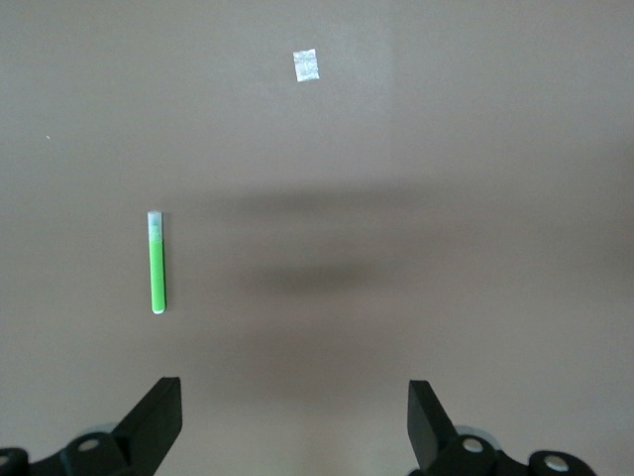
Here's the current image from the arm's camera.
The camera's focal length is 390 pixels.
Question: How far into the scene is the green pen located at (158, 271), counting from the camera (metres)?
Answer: Looks like 0.472 metres.

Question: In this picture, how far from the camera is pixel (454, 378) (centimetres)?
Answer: 52.0 centimetres.

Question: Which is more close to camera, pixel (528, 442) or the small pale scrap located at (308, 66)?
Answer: The small pale scrap located at (308, 66) is closer.

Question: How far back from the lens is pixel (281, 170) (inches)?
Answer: Roughly 17.3 inches.

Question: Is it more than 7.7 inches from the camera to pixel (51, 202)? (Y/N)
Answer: Y.

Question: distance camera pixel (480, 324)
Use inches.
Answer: Depth: 19.5 inches.

